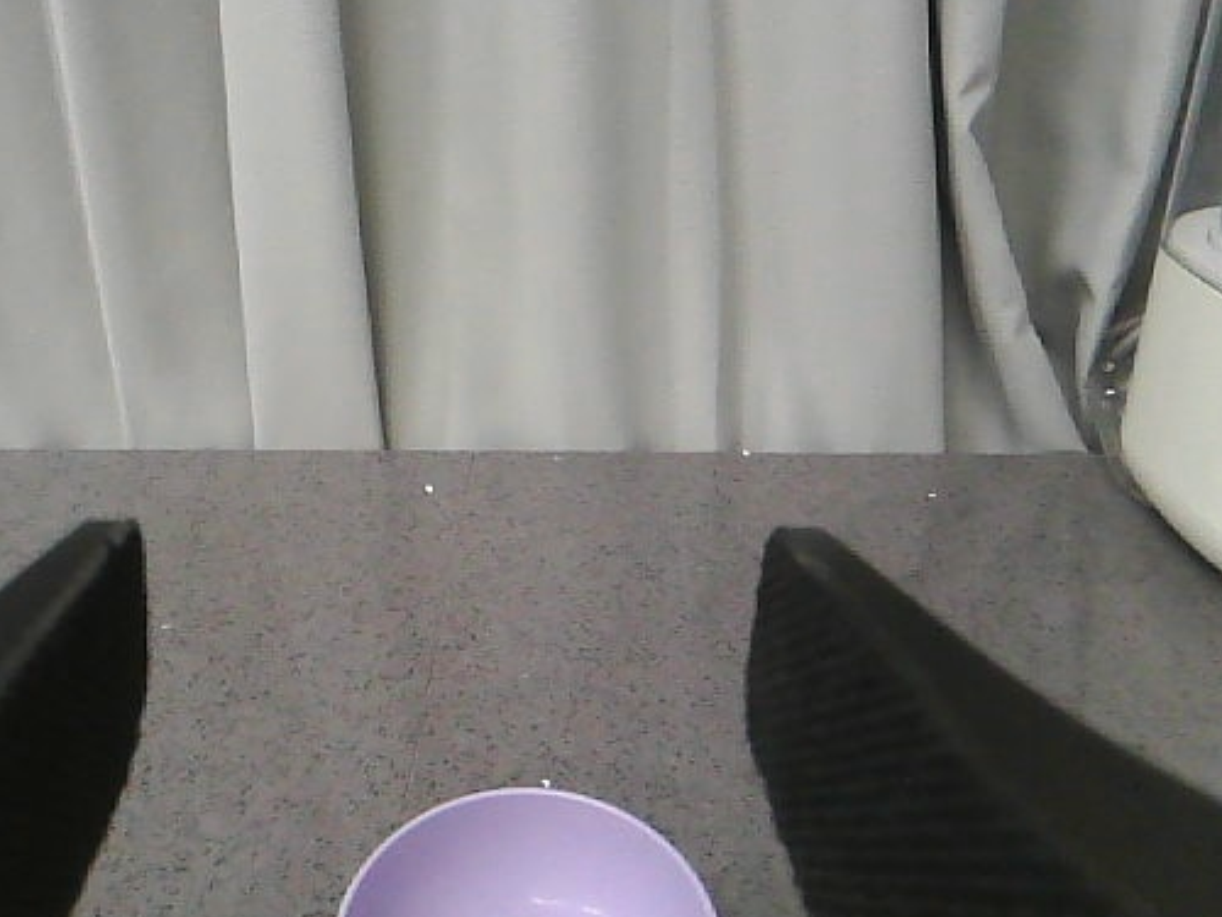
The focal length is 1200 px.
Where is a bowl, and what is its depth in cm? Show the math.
Location: (512, 859)
Endpoints: (367, 860), (685, 860)
Span in pixels = 685 - 367 = 318 px
Physical span: about 11.9 cm
Distance from the camera = focal length * physical span / span in pixels = 1200 * 11.9 / 318 = 44.9 cm
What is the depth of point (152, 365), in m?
0.845
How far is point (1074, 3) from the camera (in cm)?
73.3
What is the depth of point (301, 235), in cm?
78.6
